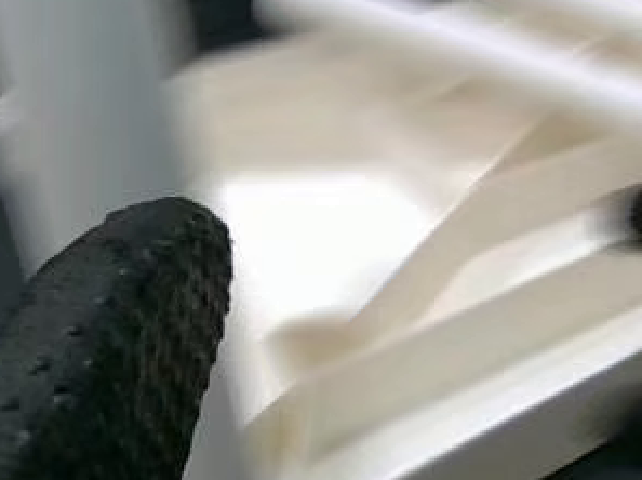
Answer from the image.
[request] Estimate how far from the lens the surface at (x=217, y=228) is. Answer in inches.
[reply] 3.9 inches
[request] Estimate how far from the lens the surface at (x=487, y=305) is. Answer in inches.
[reply] 12.2 inches
[request] Estimate how far from the lens the surface at (x=119, y=325) is. Answer in inches.
[reply] 2.9 inches
